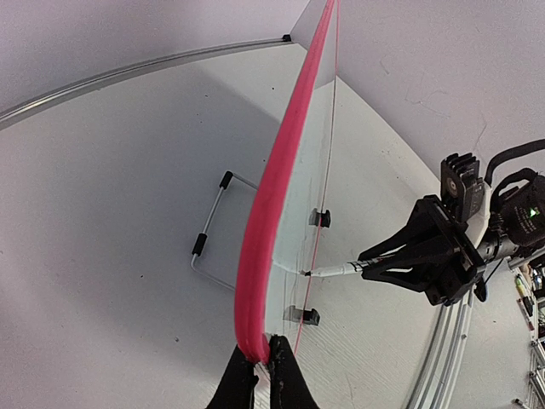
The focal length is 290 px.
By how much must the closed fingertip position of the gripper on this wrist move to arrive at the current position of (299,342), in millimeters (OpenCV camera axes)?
(42, 125, 236)

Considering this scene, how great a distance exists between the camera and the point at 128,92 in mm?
418

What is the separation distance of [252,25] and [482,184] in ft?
2.265

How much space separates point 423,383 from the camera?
35.4 centimetres

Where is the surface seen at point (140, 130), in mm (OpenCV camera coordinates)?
(-182, -100, 391)

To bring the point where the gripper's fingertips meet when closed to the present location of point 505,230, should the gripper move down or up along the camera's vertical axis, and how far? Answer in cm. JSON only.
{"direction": "up", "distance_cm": 2.0}

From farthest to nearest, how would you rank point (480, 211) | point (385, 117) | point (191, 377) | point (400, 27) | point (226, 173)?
point (385, 117), point (400, 27), point (226, 173), point (191, 377), point (480, 211)

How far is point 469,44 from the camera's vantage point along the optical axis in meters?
0.544

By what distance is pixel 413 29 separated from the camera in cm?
61.7

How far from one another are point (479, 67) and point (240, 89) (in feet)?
2.028

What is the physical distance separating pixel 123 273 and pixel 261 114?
1.227 ft

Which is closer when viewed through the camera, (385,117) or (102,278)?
(102,278)

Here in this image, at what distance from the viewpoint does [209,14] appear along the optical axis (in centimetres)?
52.4

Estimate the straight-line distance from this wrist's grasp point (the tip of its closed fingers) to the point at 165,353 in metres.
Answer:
0.223

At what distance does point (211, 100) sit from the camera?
489 millimetres

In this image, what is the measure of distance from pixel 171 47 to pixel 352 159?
1.459 feet

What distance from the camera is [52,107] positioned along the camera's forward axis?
13.40 inches

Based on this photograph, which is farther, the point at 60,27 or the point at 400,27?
the point at 400,27

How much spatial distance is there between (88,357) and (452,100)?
2.991 feet

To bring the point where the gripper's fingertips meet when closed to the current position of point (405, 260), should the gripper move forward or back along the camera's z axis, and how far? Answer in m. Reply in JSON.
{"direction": "forward", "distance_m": 0.132}

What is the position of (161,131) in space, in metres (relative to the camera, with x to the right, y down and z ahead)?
(-0.155, -0.101, 0.406)

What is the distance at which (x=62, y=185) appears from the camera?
0.976 feet

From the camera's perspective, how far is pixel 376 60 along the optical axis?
2.382ft

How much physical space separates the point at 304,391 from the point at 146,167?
0.359m

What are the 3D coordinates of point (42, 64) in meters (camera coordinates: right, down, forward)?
(-0.336, -0.203, 0.314)

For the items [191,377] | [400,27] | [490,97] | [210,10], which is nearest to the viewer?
[191,377]

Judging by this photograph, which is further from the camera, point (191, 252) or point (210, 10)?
point (210, 10)
